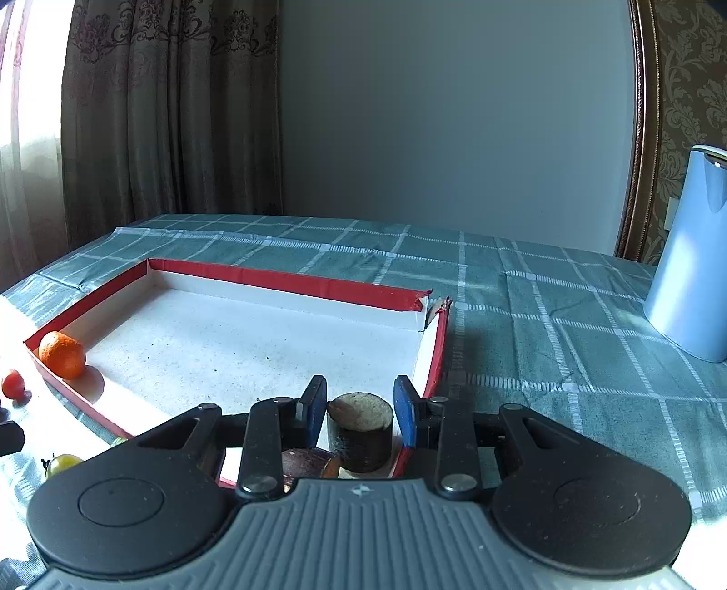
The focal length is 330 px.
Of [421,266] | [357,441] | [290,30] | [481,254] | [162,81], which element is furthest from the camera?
[290,30]

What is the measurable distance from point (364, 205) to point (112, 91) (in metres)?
0.928

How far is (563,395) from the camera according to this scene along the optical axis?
20.4 centimetres

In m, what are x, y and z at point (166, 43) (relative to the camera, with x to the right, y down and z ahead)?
(-0.558, -0.749, 0.649)

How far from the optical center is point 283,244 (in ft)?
1.509

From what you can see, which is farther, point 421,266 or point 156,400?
point 421,266

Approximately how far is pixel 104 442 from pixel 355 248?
1.171ft

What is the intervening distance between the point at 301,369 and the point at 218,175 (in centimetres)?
104.3

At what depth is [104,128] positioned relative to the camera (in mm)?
662

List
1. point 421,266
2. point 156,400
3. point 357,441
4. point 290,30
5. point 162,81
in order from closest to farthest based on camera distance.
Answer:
point 357,441
point 156,400
point 421,266
point 162,81
point 290,30

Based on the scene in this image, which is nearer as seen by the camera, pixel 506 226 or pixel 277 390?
pixel 277 390

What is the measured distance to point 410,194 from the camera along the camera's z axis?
1.071m

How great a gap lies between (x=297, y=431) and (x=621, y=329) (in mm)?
347

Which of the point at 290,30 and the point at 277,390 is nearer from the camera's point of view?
the point at 277,390

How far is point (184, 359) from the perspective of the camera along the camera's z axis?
0.774 ft

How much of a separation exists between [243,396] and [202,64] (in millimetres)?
1061

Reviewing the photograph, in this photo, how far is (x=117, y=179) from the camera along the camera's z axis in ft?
2.414

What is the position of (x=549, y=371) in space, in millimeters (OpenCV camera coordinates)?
(145, 53, 229)

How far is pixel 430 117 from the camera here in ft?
3.039

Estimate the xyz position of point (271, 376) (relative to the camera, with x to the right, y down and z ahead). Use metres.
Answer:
(-0.061, 0.052, 0.229)

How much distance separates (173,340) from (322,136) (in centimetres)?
107.8

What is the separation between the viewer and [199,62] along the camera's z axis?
0.766 meters

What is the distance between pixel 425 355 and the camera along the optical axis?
23.5 cm
